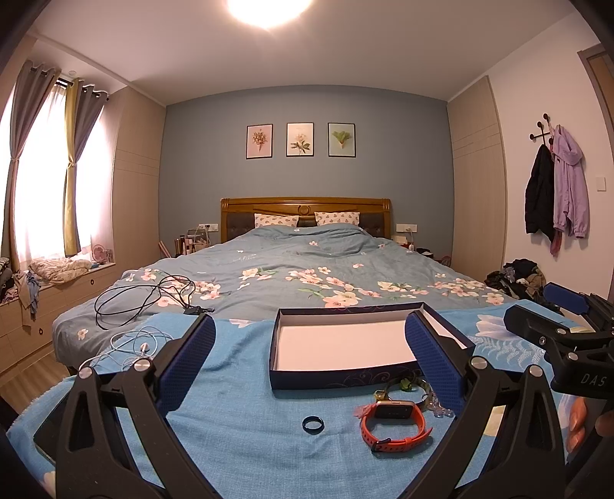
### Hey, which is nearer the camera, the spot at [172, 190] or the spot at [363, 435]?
the spot at [363, 435]

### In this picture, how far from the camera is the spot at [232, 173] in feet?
8 feet

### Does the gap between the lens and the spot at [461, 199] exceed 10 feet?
no

